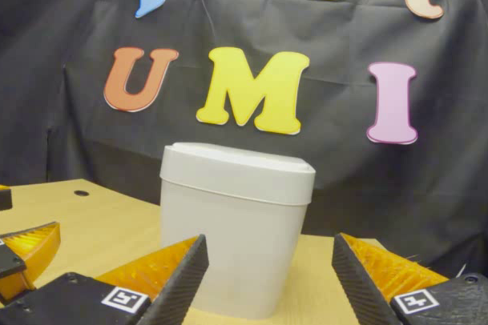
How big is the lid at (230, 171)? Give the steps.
Real span ≈ 18.4 cm
Edges: (162, 160), (313, 185)
Span in the image = sqrt((313 - 162)^2 + (185 - 160)^2) = 153 px
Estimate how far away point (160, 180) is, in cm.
80.0
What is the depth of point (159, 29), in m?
0.905
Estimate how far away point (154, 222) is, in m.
0.623
